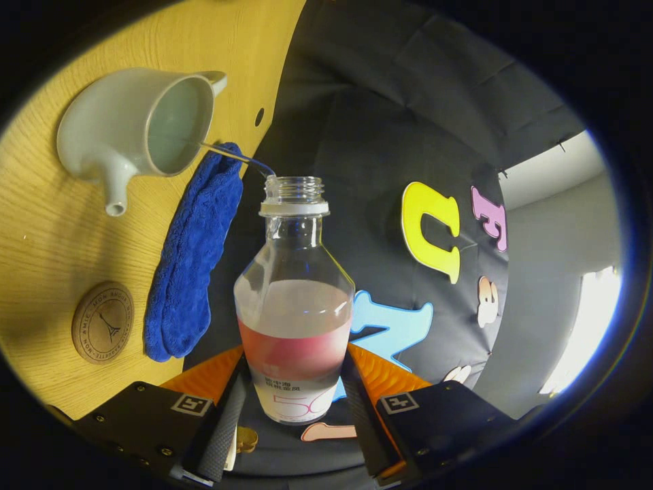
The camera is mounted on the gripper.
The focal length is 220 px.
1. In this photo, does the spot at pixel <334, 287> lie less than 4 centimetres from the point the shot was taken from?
no
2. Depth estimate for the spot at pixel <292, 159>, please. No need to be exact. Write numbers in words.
fifty-eight centimetres
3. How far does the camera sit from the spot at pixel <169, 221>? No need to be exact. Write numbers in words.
twenty-three centimetres
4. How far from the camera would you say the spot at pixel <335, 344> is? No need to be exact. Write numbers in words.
nine centimetres
